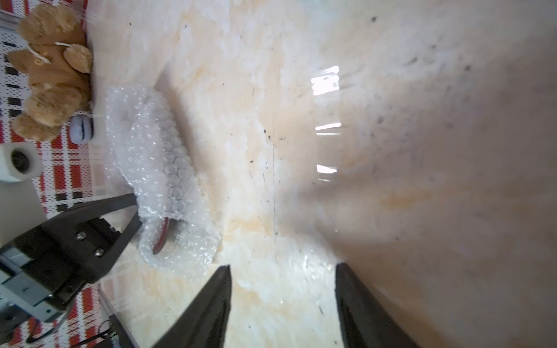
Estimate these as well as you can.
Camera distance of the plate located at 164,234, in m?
Depth: 0.182 m.
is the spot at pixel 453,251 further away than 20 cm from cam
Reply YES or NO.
NO
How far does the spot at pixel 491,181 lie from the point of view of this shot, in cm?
Its depth is about 6.5 cm.
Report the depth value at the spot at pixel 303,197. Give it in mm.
Around 113 mm.
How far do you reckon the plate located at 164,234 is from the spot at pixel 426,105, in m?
I'd say 0.211 m.
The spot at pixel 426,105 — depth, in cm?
Roughly 7.6 cm from the viewpoint.
